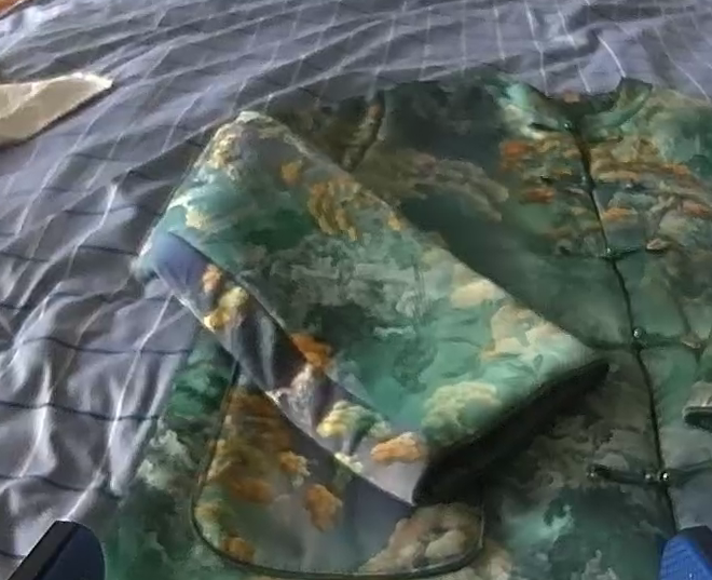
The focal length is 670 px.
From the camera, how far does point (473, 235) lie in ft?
1.541

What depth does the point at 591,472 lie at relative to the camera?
0.304 meters

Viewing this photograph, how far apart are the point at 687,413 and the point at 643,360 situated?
0.062m

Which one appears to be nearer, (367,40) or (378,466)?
(378,466)

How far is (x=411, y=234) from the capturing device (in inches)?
17.23

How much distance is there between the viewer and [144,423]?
37.3 cm

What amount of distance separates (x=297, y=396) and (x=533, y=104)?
0.410 meters

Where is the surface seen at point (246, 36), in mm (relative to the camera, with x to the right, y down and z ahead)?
(-151, -349, 864)

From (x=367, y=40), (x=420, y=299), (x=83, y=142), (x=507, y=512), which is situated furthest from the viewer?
(x=367, y=40)

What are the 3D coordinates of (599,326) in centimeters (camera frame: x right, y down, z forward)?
(14.7, 2.1, 38.7)

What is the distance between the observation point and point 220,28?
909mm

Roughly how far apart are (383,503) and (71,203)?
1.319 ft

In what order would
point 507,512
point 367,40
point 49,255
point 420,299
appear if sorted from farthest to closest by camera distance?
1. point 367,40
2. point 49,255
3. point 420,299
4. point 507,512

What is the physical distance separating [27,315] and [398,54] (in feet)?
1.790

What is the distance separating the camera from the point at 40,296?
46.9 centimetres

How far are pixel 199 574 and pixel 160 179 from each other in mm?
381

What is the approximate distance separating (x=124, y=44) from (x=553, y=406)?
2.699 feet

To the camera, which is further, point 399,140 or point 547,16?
point 547,16

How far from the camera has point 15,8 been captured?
1.262 metres

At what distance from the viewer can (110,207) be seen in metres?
0.531

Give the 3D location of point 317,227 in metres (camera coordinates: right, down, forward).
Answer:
(-0.025, -0.041, 0.435)

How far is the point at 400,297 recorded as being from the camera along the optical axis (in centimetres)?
39.2
